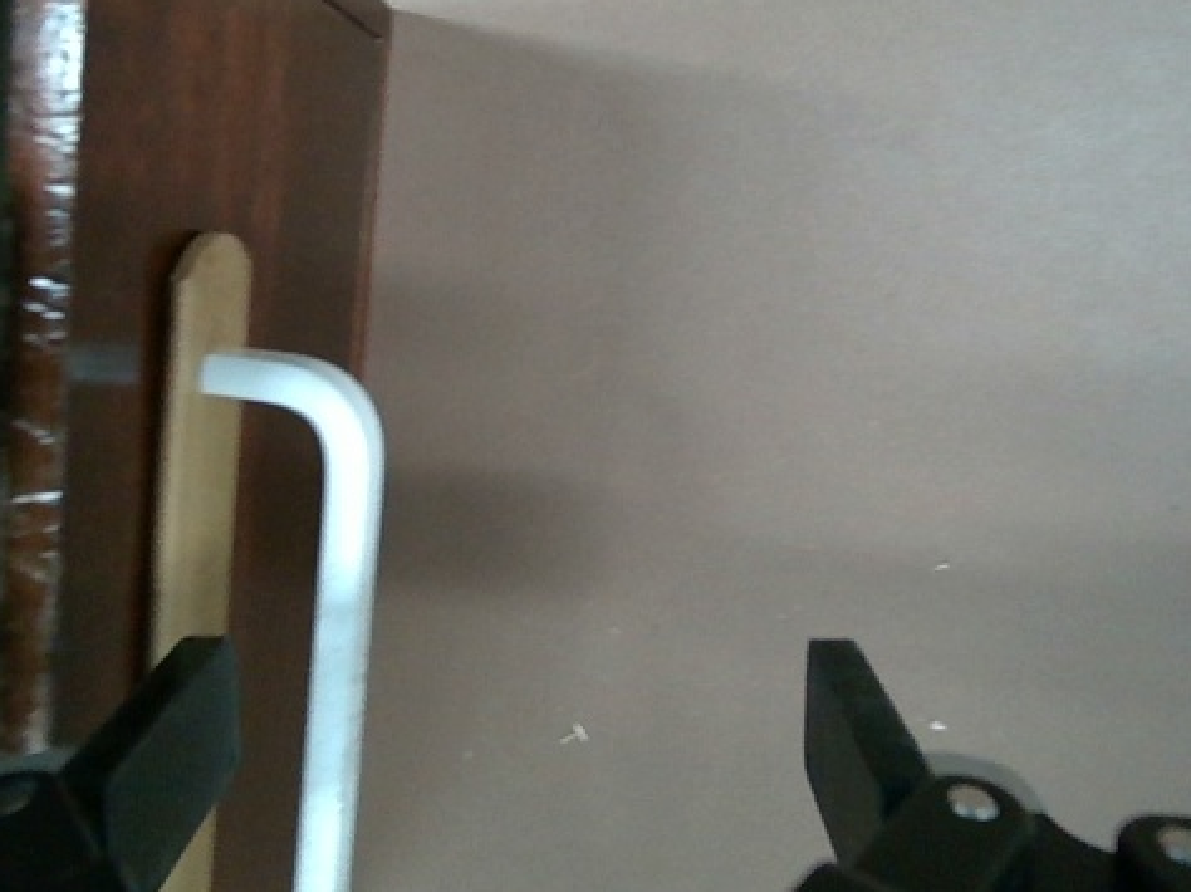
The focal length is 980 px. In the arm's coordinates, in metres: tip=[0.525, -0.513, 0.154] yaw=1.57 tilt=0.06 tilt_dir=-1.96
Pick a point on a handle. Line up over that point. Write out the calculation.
Handle: at (342, 641)
Going straight down, the gripper lands at: (576, 478)
Gap right in the picture ≈ -0.032 m
Gap up in the picture ≈ 0.006 m, after correcting for the viewing angle (in raw pixels, the point is below the landing spot)
Picture right, in the arm's axes = (cos(yaw), sin(yaw)) = (cos(1.57), sin(1.57)) = (0.001, 1.000)
Picture up, in the arm's axes = (-sin(yaw), cos(yaw)) = (-1.000, 0.001)
Move = gap right × picture right + gap up × picture up = -0.032 × (0.001, 1.000) + 0.006 × (-1.000, 0.001) = (-0.006, -0.032) m
Goal = tip + move = (0.525, -0.513) + (-0.006, -0.032) = (0.519, -0.545) m
Length of the move = √((-0.006)² + (-0.032)²) = 0.033 m
Lined up already (within 0.02 m)? 0.033 ≥ 0.02, so no
